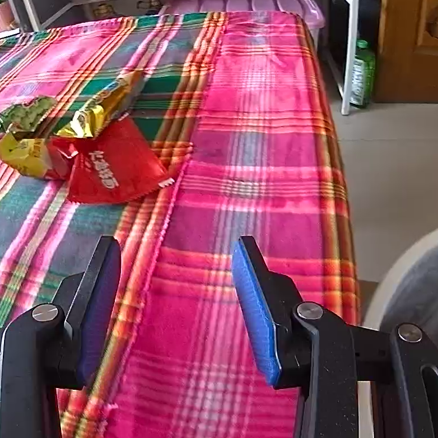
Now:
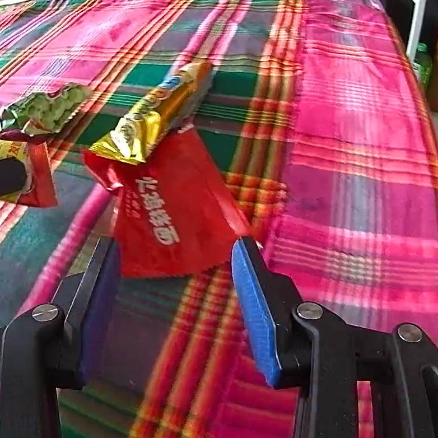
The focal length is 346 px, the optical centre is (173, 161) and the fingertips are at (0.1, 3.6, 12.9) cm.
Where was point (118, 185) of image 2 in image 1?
[75, 153]
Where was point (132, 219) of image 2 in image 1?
[85, 172]
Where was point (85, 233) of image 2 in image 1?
[55, 191]
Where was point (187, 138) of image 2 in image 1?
[125, 123]
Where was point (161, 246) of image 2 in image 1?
[106, 189]
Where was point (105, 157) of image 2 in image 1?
[66, 137]
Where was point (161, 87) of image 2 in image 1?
[104, 89]
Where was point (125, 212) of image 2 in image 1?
[80, 168]
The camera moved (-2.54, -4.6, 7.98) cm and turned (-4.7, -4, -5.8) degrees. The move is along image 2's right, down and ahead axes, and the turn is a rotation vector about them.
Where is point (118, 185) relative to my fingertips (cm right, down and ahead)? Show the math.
Match in image 1: (75, 153)
Lens distortion: small
Without the rotation = (75, 153) rotated by (4.7, 4, 5.8) degrees = (103, 116)
Parallax in y = 116 - 185 = -69 px
Pixels from centre = 116 - 161 = -45 px
Depth = (focal length * move down - pixels from centre * move ahead) / parallax = (346 * (-4.6) - (-45) * 7.98) / (-69) = (-1591.6 - (-359.1)) / (-69) = -1232.5 / (-69) = 17.9 cm
Right of the camera = (x - centre x) * depth / focal length = (118 - 173) * 17.9 / 346 = -2.8 cm
Down from the camera = (y - centre y) * depth / focal length = (185 - 161) * 17.9 / 346 = 1.2 cm
From the fingertips = (right, down, depth) - fingertips = (-2.8, 1.2, 17.9) - (0.1, 3.6, 12.9) = (-2.9, -2.4, 5.0) cm
Between the fingers? no
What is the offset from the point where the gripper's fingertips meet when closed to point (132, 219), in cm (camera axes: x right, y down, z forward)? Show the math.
Match in image 1: (85, 172)
Lens distortion: small
Without the rotation = (85, 172) rotated by (4.7, 4, 5.8) degrees = (111, 136)
Parallax in y = 136 - 219 = -83 px
Pixels from centre = 136 - 161 = -25 px
Depth = (focal length * move down - pixels from centre * move ahead) / parallax = (346 * (-4.6) - (-25) * 7.98) / (-83) = (-1591.6 - (-199.5)) / (-83) = -1392.1 / (-83) = 16.8 cm
Right of the camera = (x - centre x) * depth / focal length = (132 - 173) * 16.8 / 346 = -2.0 cm
Down from the camera = (y - centre y) * depth / focal length = (219 - 161) * 16.8 / 346 = 2.8 cm
From the fingertips = (right, down, depth) - fingertips = (-2.0, 2.8, 16.8) - (0.1, 3.6, 12.9) = (-2.1, -0.8, 3.9) cm
Between the fingers? no
